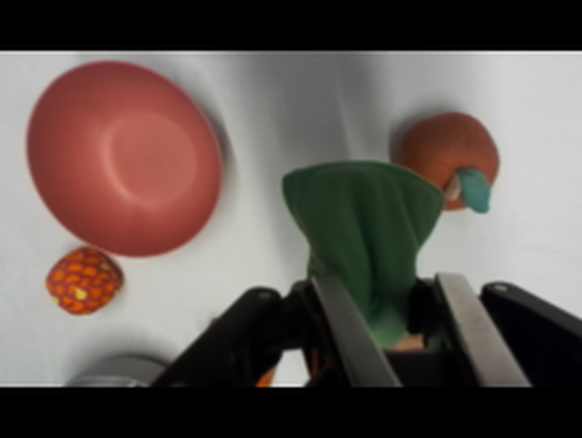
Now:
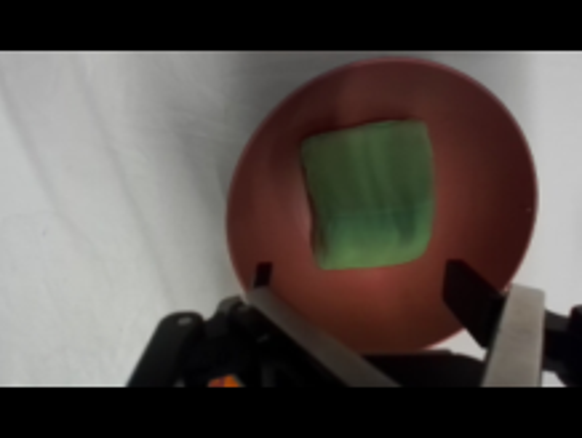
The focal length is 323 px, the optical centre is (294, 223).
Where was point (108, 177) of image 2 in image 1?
out of view
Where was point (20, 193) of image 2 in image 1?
out of view
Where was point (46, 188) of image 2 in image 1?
out of view
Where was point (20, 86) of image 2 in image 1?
out of view
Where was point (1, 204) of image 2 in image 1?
out of view
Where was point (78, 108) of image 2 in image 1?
out of view
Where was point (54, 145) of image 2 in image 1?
out of view
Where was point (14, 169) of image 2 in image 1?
out of view
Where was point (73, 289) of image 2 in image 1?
out of view
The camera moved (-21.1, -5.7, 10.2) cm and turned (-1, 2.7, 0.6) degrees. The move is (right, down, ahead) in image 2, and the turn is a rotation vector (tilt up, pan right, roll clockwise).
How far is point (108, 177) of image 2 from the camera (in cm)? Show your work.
Match in image 1: out of view, so can't triangulate
Depth: about 22.0 cm
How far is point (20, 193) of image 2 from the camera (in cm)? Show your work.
Match in image 1: out of view, so can't triangulate
Depth: about 22.0 cm
